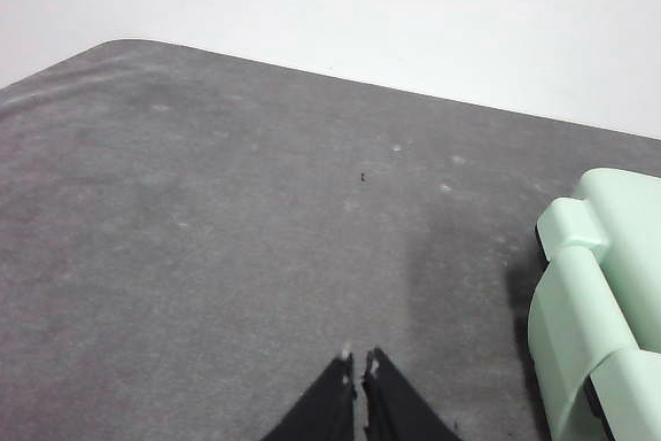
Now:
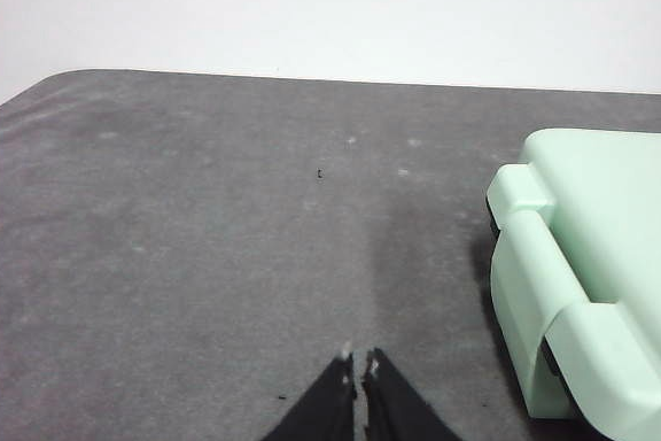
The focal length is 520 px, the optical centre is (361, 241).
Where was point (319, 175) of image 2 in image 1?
[362, 178]
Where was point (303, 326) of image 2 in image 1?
[336, 326]
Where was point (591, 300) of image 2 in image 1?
[640, 347]
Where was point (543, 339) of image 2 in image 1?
[587, 378]
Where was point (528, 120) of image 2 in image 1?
[573, 154]
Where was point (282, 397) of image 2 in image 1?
hidden
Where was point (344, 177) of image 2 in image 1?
[387, 184]
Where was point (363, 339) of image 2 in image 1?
[394, 348]
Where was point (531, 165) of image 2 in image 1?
[587, 203]
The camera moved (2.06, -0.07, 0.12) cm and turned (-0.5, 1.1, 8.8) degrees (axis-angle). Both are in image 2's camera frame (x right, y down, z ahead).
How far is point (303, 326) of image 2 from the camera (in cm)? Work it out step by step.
In image 1: (336, 326)
Lens distortion: small
Corrected for the turn = (336, 326) rotated by (0.5, -1.1, -8.8) degrees = (339, 325)
Shift in x = 339 - 303 = 36 px
Pixels from centre = 339 - 361 = -22 px
Depth = (focal length * move right - pixels from centre * move ahead) / shift = (520 * 2.06 - (-22) * 0.12) / 36 = (1071.2 - (-2.64)) / 36 = 1073.84 / 36 = 29.8 cm
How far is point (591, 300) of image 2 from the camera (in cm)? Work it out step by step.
In image 1: (640, 347)
Lens distortion: small
Corrected for the turn = (640, 347) rotated by (0.5, -1.1, -8.8) degrees = (639, 299)
Shift in x = 639 - 591 = 48 px
Pixels from centre = 639 - 361 = 278 px
Depth = (focal length * move right - pixels from centre * move ahead) / shift = (520 * 2.06 - 278 * 0.12) / 48 = (1071.2 - 33.36) / 48 = 1037.84 / 48 = 21.6 cm
